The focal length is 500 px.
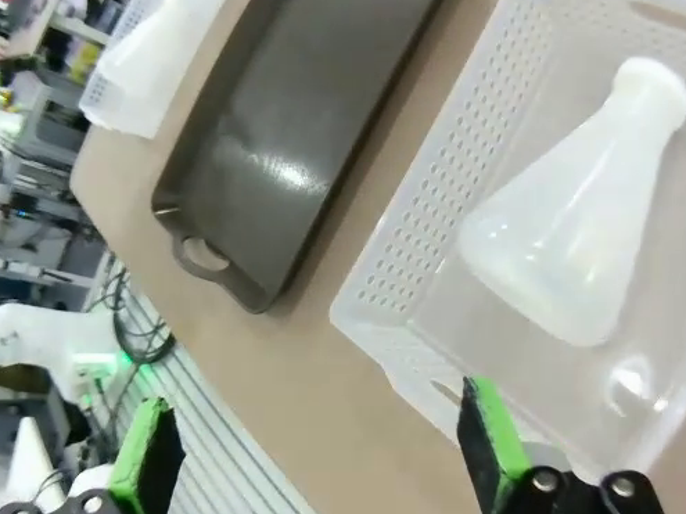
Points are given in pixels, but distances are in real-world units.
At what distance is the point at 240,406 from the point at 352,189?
0.238 m

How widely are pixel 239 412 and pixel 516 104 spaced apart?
1.233ft

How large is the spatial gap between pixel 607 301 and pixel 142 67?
0.648 m

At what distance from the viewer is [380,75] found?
1.470 feet

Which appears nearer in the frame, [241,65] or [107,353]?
[241,65]

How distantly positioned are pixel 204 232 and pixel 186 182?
0.090m

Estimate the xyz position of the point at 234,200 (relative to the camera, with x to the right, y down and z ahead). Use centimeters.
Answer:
(-11.9, -6.3, 54.3)

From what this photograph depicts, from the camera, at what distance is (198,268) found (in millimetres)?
509

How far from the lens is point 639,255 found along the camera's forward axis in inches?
11.14

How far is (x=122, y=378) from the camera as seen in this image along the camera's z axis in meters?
0.878

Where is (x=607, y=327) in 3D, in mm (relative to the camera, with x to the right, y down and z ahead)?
(147, 37, 249)

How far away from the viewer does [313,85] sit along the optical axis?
19.78 inches

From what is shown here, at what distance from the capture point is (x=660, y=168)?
28.3 centimetres

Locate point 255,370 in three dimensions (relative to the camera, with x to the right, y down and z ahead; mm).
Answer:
(-84, 110, 473)

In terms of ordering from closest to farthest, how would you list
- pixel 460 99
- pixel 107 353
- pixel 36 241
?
pixel 460 99 → pixel 107 353 → pixel 36 241

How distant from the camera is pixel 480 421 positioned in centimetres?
11.6

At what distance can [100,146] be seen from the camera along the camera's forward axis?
2.813 feet

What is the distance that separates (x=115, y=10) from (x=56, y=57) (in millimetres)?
816

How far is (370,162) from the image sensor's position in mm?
440

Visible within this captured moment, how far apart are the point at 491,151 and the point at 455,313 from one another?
0.398 ft

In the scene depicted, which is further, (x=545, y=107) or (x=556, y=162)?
(x=545, y=107)

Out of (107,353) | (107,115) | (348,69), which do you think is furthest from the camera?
(107,353)

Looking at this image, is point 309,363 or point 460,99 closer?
point 460,99
